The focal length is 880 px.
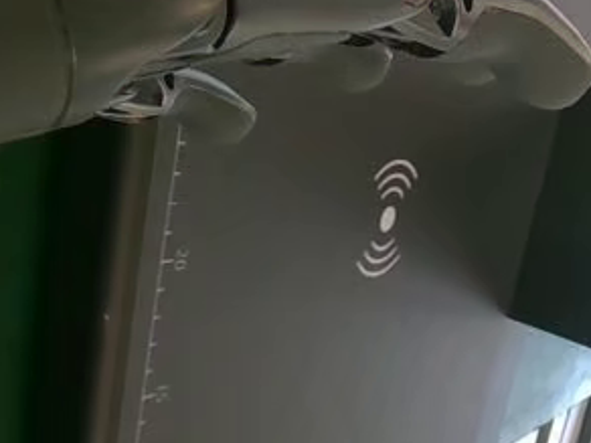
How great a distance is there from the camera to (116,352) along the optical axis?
0.891 ft

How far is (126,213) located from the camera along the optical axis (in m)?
0.261

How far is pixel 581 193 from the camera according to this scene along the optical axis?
0.472m

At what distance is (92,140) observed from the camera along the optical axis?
10.25 inches
